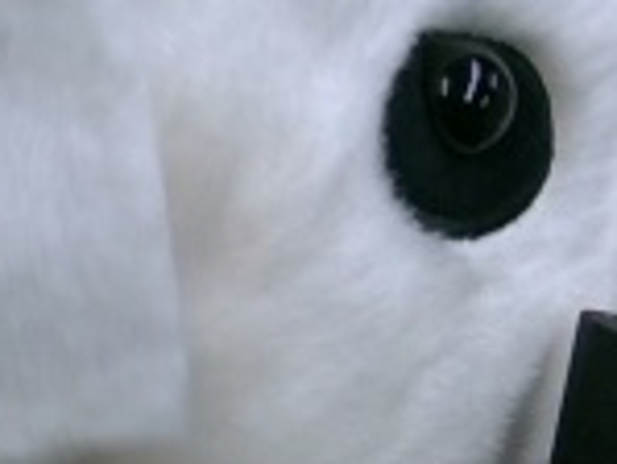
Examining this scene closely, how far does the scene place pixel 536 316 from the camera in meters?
0.094

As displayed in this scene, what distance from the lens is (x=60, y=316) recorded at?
0.071 metres

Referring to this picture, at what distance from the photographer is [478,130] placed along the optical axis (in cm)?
9.3

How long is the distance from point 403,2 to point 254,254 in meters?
0.027

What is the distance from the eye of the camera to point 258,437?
0.272 feet

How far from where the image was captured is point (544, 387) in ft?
0.309

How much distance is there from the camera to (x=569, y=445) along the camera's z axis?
0.301 feet

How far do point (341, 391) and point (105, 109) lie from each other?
0.114ft

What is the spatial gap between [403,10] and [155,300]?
0.036m

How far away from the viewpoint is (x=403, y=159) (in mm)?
88

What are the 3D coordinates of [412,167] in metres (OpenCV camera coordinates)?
(0.009, -0.006, 0.089)

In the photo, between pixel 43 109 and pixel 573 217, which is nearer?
pixel 43 109

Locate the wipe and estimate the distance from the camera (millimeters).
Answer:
[39,209], 70 millimeters

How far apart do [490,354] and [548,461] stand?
0.014 metres

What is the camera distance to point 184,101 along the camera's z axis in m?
0.073

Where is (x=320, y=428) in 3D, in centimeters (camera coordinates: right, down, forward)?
(0.1, 1.9, 8.6)
